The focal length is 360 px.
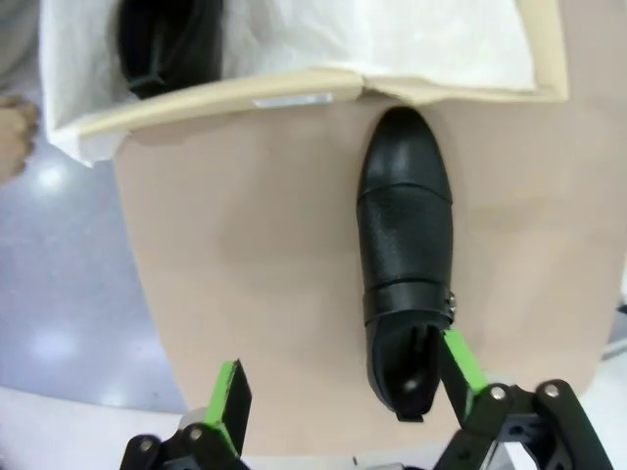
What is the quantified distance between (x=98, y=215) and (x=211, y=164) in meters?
1.271

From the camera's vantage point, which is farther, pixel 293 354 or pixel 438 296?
pixel 293 354

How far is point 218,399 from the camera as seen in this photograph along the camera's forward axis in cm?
10.9

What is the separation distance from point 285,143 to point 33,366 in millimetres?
2347

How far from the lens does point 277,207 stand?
1.068 ft

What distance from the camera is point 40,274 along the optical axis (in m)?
1.394

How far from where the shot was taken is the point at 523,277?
352 millimetres

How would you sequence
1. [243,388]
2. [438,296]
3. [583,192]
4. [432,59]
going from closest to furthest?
[243,388] → [432,59] → [438,296] → [583,192]

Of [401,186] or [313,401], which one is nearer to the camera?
[401,186]

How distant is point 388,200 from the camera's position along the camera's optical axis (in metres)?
0.280

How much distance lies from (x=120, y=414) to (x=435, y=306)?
6.944 feet

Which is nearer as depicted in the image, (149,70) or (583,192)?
(149,70)

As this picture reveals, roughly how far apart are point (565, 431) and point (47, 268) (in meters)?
1.901

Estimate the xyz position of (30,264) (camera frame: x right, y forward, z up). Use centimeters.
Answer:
(-143.1, 137.9, -11.8)

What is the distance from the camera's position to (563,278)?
0.353 meters

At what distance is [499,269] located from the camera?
0.348 metres

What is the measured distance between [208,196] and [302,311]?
0.491ft

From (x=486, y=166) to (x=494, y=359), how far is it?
240 millimetres

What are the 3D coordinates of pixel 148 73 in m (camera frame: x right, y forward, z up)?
(-0.116, 0.210, 0.116)

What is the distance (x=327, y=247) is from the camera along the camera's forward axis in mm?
338

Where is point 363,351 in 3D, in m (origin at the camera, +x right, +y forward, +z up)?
(0.053, 0.379, -0.121)

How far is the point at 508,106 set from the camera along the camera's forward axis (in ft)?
0.956

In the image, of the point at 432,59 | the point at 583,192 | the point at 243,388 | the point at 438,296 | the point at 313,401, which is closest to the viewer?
the point at 243,388
